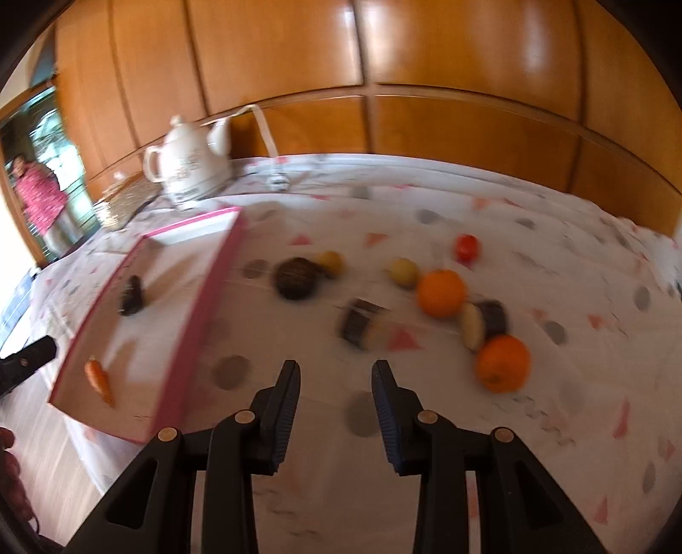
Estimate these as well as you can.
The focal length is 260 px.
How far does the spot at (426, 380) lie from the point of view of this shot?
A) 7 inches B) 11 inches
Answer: A
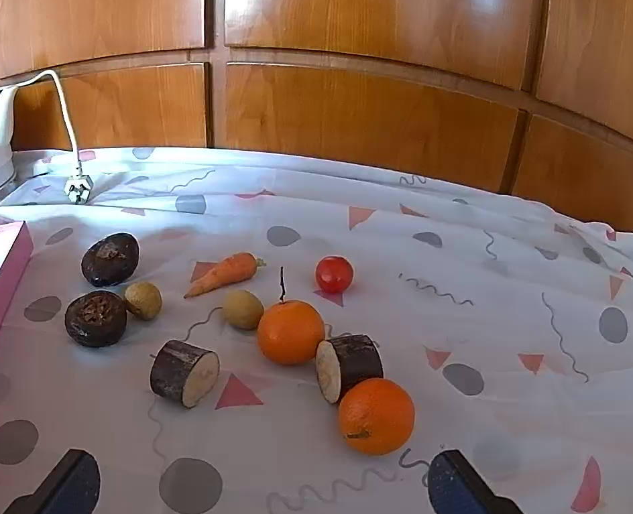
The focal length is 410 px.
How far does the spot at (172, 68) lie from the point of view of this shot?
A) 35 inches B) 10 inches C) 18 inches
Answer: C
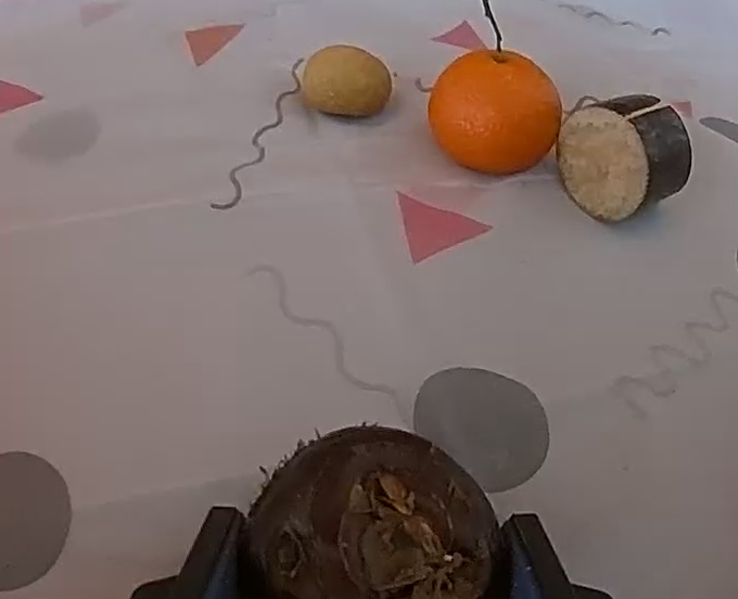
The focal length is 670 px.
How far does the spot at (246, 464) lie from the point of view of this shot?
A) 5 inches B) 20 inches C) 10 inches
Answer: A
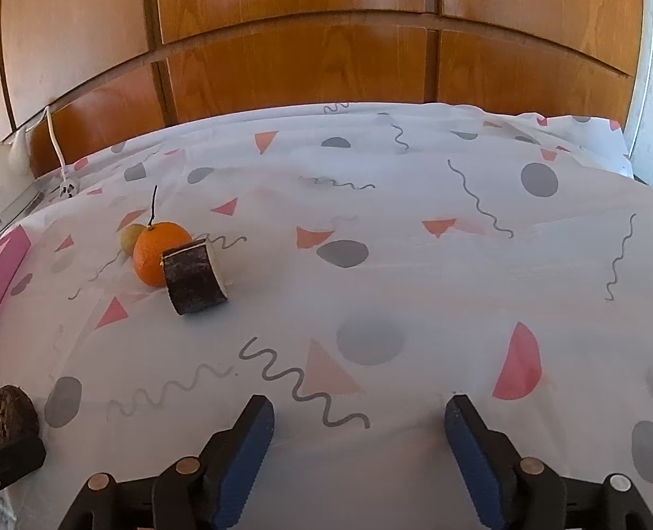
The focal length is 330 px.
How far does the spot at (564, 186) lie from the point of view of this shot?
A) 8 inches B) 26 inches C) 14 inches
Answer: A
